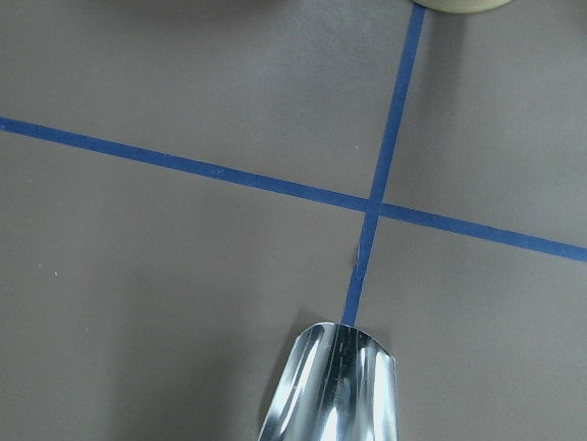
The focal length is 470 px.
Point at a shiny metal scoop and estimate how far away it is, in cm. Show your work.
Position in the image: (327, 438)
Edge pixels: (270, 406), (395, 406)
Span in the image = 395 − 270 = 125 px
True span ≈ 8.7 cm
Depth = focal length × true span ÷ span in the image = 470 × 8.7 ÷ 125 = 32.7 cm
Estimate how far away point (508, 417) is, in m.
0.339
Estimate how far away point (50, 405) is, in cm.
34.5
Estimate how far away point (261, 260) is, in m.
0.348
